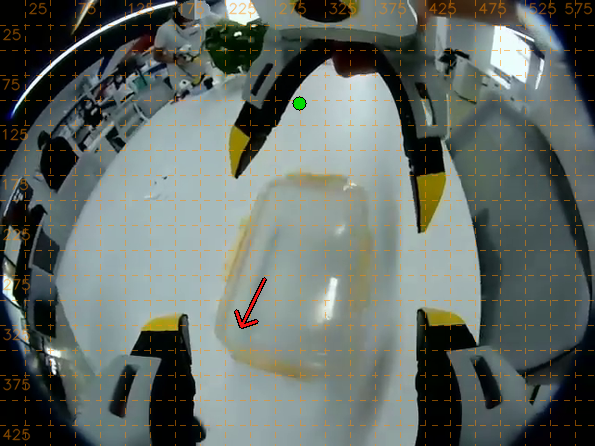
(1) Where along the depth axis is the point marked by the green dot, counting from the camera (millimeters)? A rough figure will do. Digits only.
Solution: 439
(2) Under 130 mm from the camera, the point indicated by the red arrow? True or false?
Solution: false
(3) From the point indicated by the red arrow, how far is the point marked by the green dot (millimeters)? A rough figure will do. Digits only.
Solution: 493
